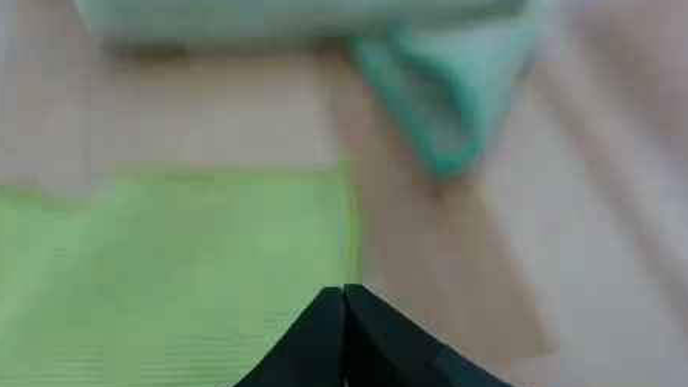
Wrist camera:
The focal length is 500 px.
(1) Quick sanity check: the point at (647, 366) more than 100 millimetres out from the camera?
Options: No | Yes
Solution: Yes
(2) What's the camera-distance offset of the point at (147, 91) beyond the point at (185, 215)?
Options: 29 millimetres | 42 millimetres | 14 millimetres | 20 millimetres
Solution: 42 millimetres
(3) How distant is the point at (647, 366) from the point at (249, 207)?
Options: 57 millimetres | 125 millimetres
Solution: 125 millimetres
(4) Let me know the depth of the point at (249, 207).
Options: 79 millimetres | 170 millimetres
Solution: 170 millimetres
(5) How far does the point at (43, 281) lie from the point of view of this shot?
Options: 154 millimetres | 97 millimetres
Solution: 154 millimetres
(6) Is the point at (397, 304) nearer than 300 millimetres to the camera or not?
Options: No | Yes
Solution: Yes
